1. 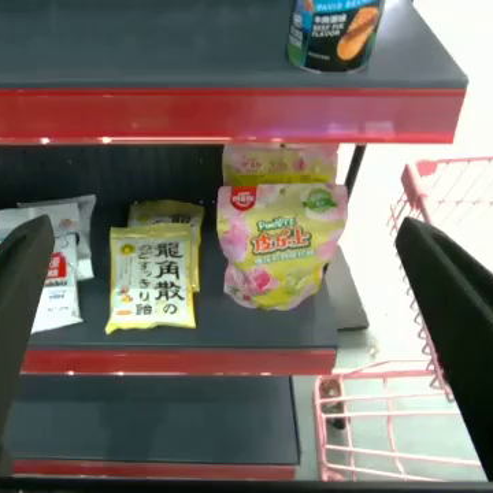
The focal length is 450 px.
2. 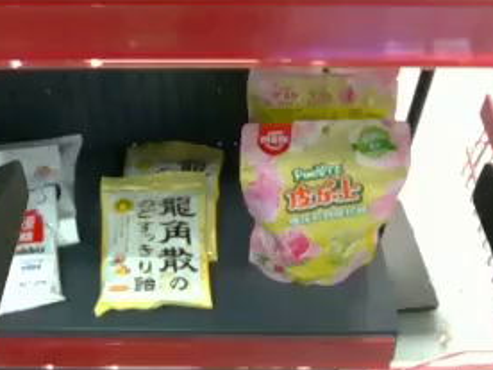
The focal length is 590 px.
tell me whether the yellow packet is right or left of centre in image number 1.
left
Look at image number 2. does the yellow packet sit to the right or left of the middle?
left
